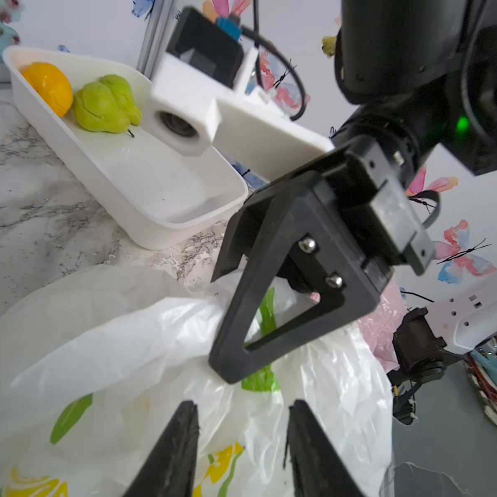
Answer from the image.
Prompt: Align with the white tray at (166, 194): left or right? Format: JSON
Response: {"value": "left"}

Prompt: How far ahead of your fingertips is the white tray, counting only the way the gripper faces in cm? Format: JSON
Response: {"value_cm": 42.0}

